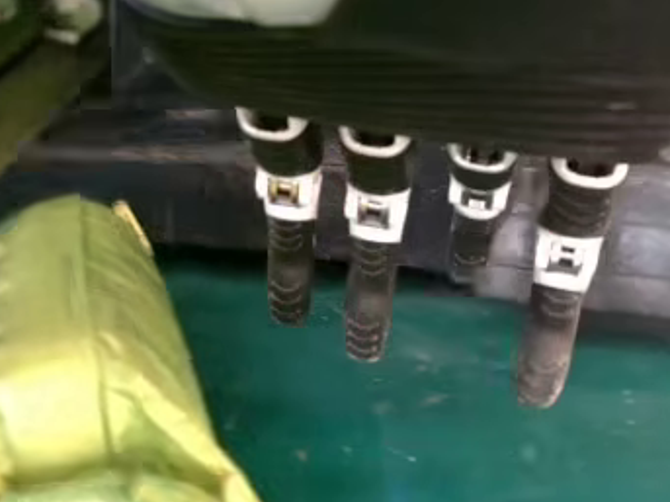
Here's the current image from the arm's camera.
range to the spot at (122, 485) (cm):
9.7
depth reading for the spot at (194, 182) (cm):
25.4
the spot at (83, 387) camera depth (cm):
9.8
the spot at (221, 237) depth estimate (cm):
25.7
distance from camera to the spot at (182, 485) (cm):
9.7
the spot at (180, 411) distance from lens (cm):
10.0
